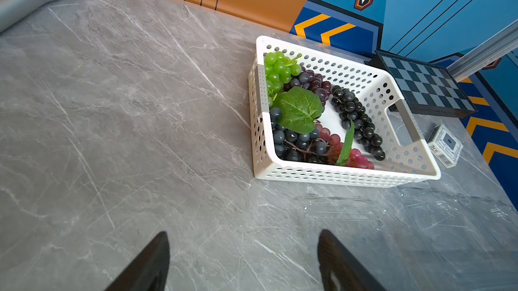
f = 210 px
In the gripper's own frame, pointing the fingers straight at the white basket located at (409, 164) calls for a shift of 28.2 centimetres right and 12.7 centimetres down.
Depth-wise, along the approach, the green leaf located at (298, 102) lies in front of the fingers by 22.9 centimetres.
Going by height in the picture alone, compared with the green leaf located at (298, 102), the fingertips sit lower.
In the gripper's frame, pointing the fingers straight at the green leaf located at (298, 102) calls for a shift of 7.9 centimetres right and 2.3 centimetres down.
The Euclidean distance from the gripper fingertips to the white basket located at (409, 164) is 38.2 centimetres.
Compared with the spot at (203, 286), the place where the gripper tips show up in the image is higher.
